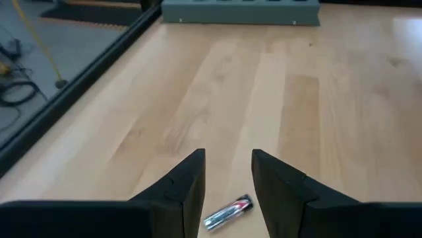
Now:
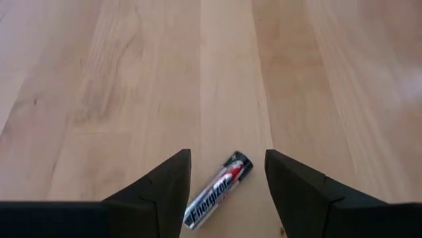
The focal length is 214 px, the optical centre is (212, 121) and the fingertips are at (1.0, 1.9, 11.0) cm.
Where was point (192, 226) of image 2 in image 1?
[208, 229]
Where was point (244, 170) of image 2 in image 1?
[248, 205]
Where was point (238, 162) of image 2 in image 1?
[245, 200]
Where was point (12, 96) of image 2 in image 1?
[127, 127]
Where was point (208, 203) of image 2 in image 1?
[220, 218]
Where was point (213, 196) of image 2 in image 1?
[225, 214]
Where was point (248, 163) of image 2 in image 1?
[251, 202]
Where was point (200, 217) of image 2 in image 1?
[213, 225]
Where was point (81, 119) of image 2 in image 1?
[162, 151]
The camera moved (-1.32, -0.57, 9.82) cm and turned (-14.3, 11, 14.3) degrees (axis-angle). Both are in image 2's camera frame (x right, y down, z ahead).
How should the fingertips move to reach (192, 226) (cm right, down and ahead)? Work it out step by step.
In image 1: (208, 229)
Lens distortion: small
With the camera's turn undone = (208, 229) rotated by (14.3, -11, -14.3) degrees = (187, 172)
Shift in y = 172 − 226 = -54 px
Pixels from centre = 172 − 121 = 51 px
Depth = (focal length × move down − pixels from centre × move ahead) ÷ shift = (214 × (-0.57) − 51 × 9.82) ÷ (-54) = (-121.98 − 500.82) ÷ (-54) = -622.8 ÷ (-54) = 11.5 cm
Right of the camera = (x − centre x) × depth ÷ focal length = (192 − 212) × 11.5 ÷ 214 = -1.1 cm
Down from the camera = (y − centre y) × depth ÷ focal length = (226 − 121) × 11.5 ÷ 214 = 5.6 cm
From the fingertips = (right, down, depth) − fingertips = (-1.1, 5.6, 11.5) − (1.0, 1.9, 11.0) = (-2.1, 3.7, 0.5) cm
Between the fingers? no
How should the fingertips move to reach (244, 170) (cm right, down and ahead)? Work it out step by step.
In image 1: (248, 205)
Lens distortion: small
With the camera's turn undone = (248, 205) rotated by (14.3, -11, -14.3) degrees = (218, 142)
Shift in y = 142 − 170 = -28 px
Pixels from centre = 142 − 121 = 21 px
Depth = (focal length × move down − pixels from centre × move ahead) ÷ shift = (214 × (-0.57) − 21 × 9.82) ÷ (-28) = (-121.98 − 206.22) ÷ (-28) = -328.2 ÷ (-28) = 11.7 cm
Right of the camera = (x − centre x) × depth ÷ focal length = (244 − 212) × 11.7 ÷ 214 = 1.7 cm
Down from the camera = (y − centre y) × depth ÷ focal length = (170 − 121) × 11.7 ÷ 214 = 2.7 cm
From the fingertips = (right, down, depth) − fingertips = (1.7, 2.7, 11.7) − (1.0, 1.9, 11.0) = (0.7, 0.8, 0.7) cm
Between the fingers? yes
